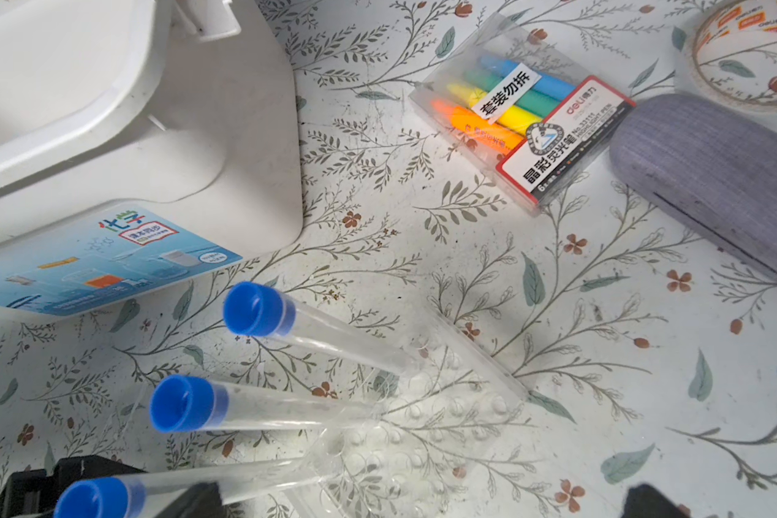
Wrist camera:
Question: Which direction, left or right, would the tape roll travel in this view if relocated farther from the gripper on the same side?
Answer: Right.

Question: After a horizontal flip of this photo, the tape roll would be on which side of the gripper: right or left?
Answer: Left.

